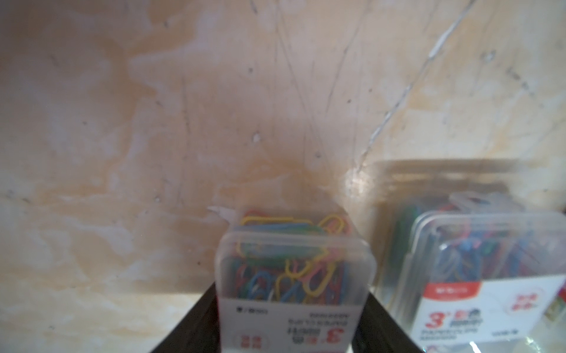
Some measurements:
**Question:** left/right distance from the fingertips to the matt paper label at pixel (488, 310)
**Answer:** 7.3 cm to the right

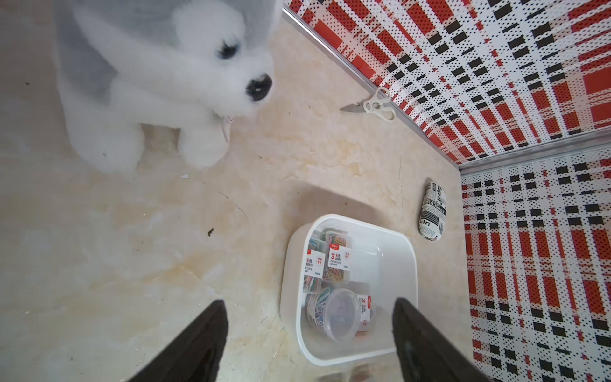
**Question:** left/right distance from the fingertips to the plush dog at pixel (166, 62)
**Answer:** 7.1 cm to the left

